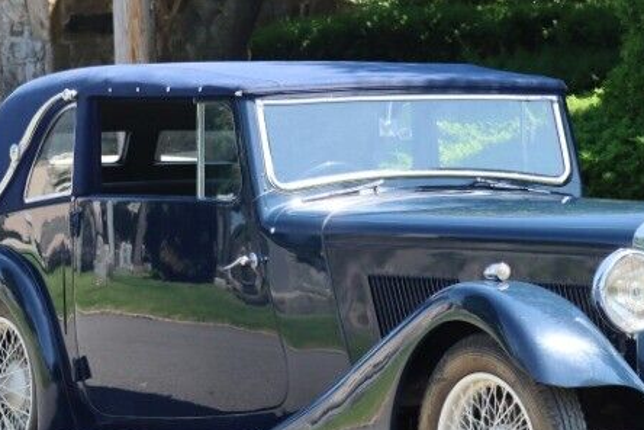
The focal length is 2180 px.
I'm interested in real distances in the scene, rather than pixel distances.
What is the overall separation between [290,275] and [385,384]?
2.69 feet

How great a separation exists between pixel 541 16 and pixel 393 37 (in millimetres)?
1453

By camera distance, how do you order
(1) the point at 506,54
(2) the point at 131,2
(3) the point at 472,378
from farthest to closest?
(1) the point at 506,54
(2) the point at 131,2
(3) the point at 472,378

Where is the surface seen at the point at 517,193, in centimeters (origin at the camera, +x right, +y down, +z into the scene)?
(74, -8, 831)

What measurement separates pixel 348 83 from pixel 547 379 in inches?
85.0

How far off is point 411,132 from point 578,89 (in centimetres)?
828

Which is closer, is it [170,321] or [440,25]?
[170,321]

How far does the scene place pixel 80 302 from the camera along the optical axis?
869 cm

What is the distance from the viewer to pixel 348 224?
25.4 ft

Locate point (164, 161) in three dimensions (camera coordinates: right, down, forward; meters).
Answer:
(-0.67, -0.23, 9.42)

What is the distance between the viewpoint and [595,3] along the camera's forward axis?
17031 millimetres

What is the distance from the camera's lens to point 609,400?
23.1 ft

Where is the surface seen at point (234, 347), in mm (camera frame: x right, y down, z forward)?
(-322, 488, 8082)

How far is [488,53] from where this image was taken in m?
17.5

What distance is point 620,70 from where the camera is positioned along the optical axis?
1357cm

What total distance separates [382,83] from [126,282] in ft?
4.10

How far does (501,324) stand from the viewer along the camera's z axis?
673cm

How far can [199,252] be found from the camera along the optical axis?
8.24 metres

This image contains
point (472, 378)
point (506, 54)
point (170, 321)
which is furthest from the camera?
point (506, 54)

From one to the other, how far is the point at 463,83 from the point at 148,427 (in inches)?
71.0

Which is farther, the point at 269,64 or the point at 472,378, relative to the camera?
the point at 269,64

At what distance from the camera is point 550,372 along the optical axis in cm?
654
